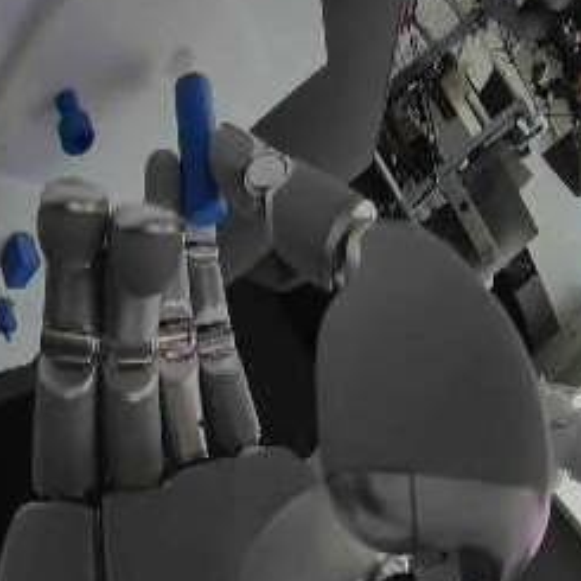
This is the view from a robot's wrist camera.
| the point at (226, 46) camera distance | 5in |
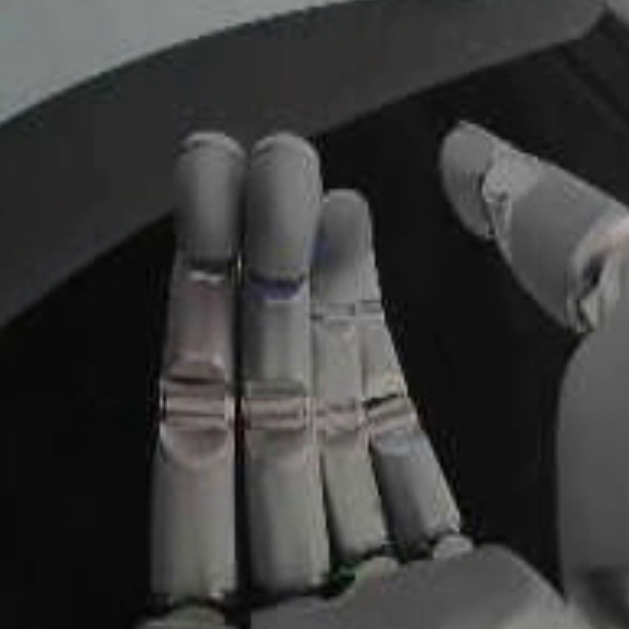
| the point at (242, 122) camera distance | 12in |
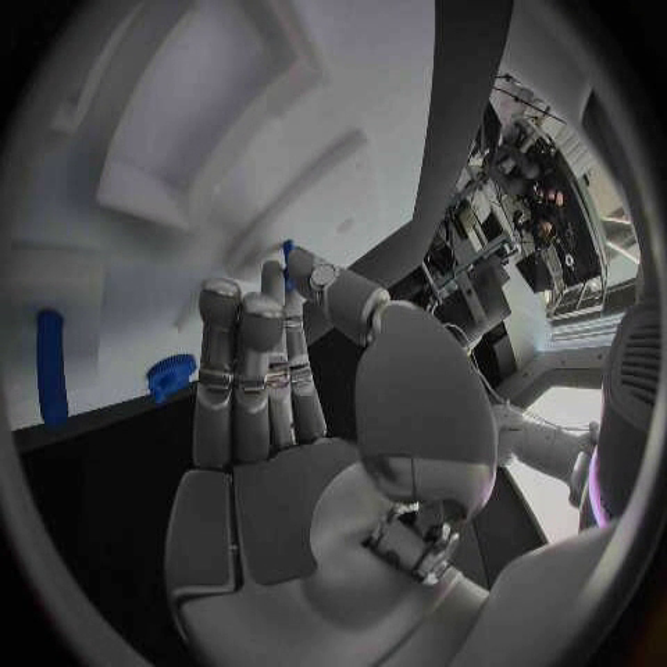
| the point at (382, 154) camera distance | 4in |
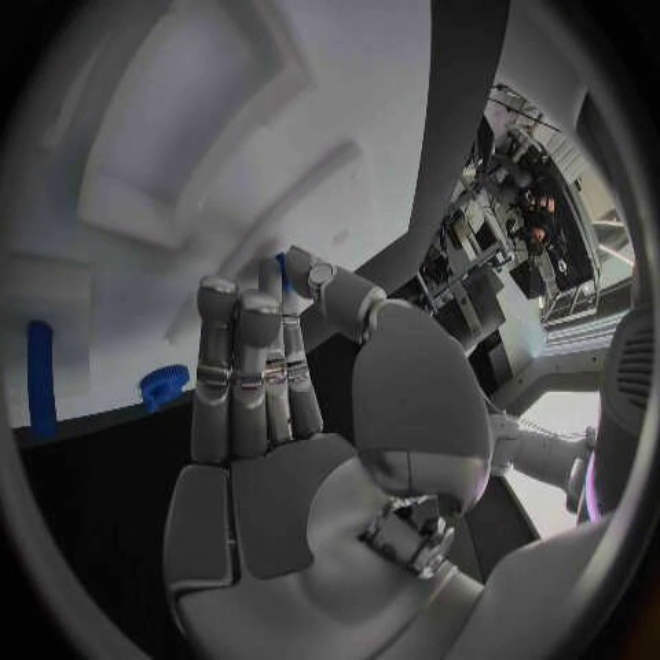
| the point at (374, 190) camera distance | 4in |
